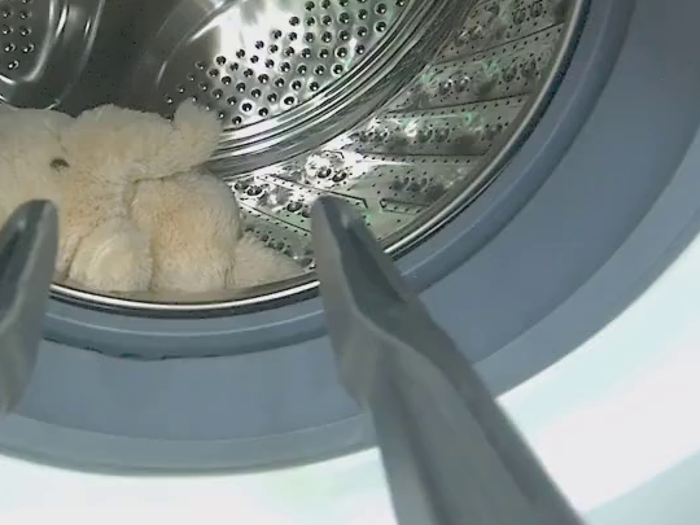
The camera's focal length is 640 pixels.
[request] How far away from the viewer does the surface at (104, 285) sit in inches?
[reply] roughly 13.2 in
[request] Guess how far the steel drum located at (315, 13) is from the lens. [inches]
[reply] roughly 21.9 in
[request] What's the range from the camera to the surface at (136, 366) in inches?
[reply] roughly 11.7 in
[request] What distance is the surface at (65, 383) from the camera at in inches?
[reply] roughly 10.5 in
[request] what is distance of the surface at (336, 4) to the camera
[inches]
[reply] roughly 22.0 in
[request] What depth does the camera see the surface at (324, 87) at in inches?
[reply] roughly 23.1 in
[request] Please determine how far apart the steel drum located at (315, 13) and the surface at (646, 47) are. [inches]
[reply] roughly 15.2 in
